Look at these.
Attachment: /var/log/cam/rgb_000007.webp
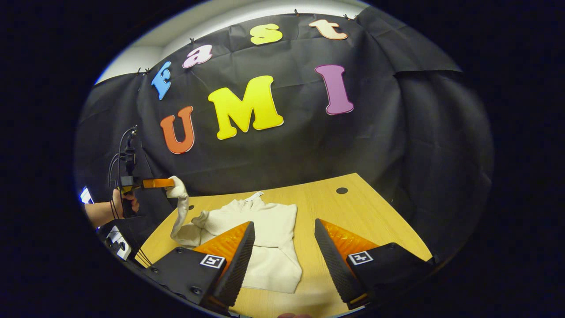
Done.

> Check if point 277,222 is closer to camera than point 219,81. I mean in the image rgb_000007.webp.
yes
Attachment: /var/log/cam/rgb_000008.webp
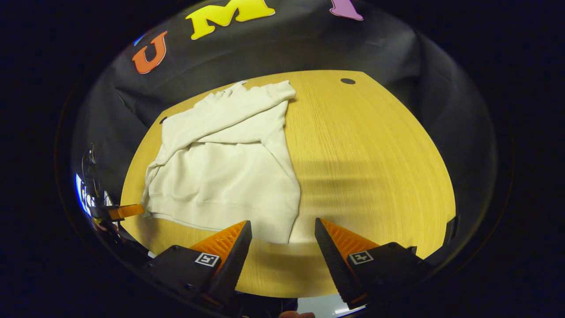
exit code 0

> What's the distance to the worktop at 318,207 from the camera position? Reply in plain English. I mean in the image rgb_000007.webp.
The camera's distance to the worktop at 318,207 comes out to 53.2 centimetres.
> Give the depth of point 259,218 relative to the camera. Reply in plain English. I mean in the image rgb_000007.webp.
Relative to the camera, point 259,218 sits at a depth of 50.0 centimetres.
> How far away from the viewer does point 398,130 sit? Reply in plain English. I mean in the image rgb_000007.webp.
Relative to the camera, point 398,130 sits at a depth of 61.9 centimetres.
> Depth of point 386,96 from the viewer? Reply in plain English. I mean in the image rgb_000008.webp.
Point 386,96 has a depth from the camera of 33.3 centimetres.
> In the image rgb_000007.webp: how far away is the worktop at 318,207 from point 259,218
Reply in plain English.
The estimated distance from the worktop at 318,207 to point 259,218 is 23.5 centimetres.
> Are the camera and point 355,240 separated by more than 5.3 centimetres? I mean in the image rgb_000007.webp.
yes
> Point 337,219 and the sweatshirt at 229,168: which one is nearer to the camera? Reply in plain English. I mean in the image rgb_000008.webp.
Of point 337,219 and the sweatshirt at 229,168, the shallower in depth is point 337,219.
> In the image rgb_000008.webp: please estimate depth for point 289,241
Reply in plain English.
Point 289,241 sits 17.5 centimetres from the camera.
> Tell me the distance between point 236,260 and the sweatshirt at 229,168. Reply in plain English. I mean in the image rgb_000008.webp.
The distance from point 236,260 to the sweatshirt at 229,168 is 19.4 centimetres.
